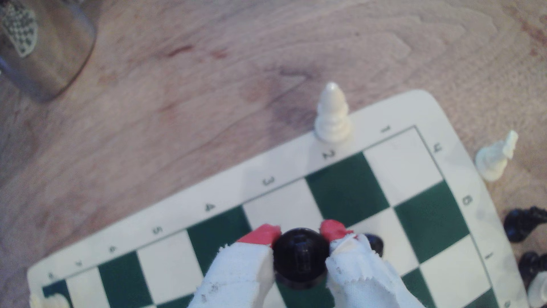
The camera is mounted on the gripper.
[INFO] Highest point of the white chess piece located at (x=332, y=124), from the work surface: 42 mm
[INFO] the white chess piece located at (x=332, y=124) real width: 16 mm
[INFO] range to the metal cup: 208 mm
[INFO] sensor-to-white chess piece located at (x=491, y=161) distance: 171 mm
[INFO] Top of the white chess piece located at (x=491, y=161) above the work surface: 37 mm
